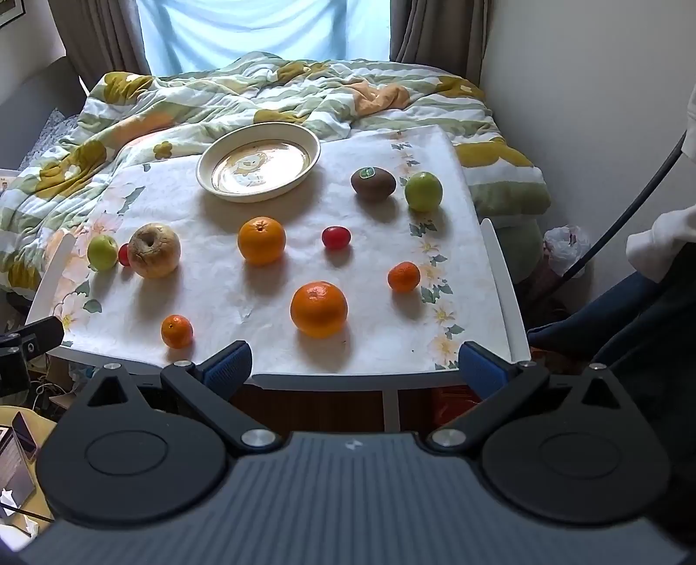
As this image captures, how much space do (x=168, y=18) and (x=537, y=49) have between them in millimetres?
1676

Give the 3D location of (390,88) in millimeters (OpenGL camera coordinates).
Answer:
(128, 598, -966)

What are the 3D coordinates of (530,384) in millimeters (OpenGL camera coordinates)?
(46, -30, -71)

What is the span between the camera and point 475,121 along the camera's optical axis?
2.898ft

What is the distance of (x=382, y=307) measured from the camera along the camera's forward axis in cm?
34.7

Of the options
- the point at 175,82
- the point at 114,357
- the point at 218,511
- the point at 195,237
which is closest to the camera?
the point at 218,511

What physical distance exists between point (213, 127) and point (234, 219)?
595mm

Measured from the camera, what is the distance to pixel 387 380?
0.968ft

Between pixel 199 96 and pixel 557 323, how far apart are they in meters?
1.195

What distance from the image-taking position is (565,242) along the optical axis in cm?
73.4

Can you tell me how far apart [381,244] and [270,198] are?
0.546 feet

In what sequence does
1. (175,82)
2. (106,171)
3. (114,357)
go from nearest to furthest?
(114,357)
(106,171)
(175,82)

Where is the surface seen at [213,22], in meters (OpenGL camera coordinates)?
(-0.691, 1.220, -1.164)

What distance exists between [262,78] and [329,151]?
2.733 feet

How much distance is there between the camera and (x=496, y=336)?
12.37 inches

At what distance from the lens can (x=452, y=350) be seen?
309 millimetres

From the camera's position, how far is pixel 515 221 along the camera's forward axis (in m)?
0.651

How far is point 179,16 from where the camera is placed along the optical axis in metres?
1.089

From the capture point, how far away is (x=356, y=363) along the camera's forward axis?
0.308 metres

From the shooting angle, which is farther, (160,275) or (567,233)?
(567,233)

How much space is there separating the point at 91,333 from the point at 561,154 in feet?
3.758

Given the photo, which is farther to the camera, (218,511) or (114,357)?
(114,357)

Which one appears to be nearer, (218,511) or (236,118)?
(218,511)
